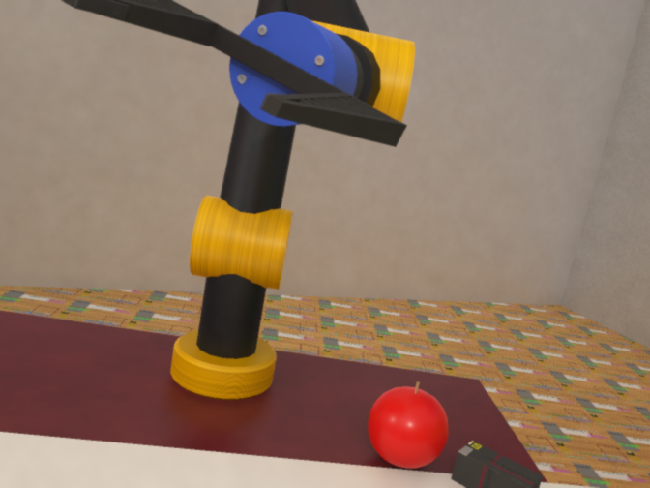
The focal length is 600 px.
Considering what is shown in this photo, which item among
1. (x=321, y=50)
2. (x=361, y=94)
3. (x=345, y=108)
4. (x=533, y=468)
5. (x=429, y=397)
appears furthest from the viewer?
(x=533, y=468)

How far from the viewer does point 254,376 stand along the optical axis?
58.3 cm

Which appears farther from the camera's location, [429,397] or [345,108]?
[429,397]

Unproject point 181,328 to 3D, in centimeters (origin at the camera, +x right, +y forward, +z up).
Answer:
(-68.0, 283.8, -40.0)

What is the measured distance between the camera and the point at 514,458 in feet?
1.858

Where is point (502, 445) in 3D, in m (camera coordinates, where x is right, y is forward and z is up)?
(0.176, 0.586, -0.200)

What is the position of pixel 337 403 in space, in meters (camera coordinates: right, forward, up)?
(0.012, 0.613, -0.164)

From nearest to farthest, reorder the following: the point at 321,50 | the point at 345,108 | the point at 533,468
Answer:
the point at 345,108 < the point at 321,50 < the point at 533,468

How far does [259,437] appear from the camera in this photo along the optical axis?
1.726ft

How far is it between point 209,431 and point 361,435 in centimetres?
14.1

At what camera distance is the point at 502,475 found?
481 millimetres

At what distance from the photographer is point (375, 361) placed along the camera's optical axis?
2866 mm

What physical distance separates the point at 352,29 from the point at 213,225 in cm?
21.6

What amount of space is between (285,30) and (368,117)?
85mm

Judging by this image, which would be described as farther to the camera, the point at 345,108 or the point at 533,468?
the point at 533,468

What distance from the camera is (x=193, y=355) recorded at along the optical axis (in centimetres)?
58.1

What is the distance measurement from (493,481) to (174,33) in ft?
1.365

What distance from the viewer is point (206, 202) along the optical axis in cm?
56.9

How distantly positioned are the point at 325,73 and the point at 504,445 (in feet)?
1.444

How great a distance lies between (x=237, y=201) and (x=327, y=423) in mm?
228

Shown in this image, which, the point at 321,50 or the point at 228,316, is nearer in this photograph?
the point at 321,50

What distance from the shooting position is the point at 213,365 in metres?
0.569

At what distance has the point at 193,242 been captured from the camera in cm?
55.2
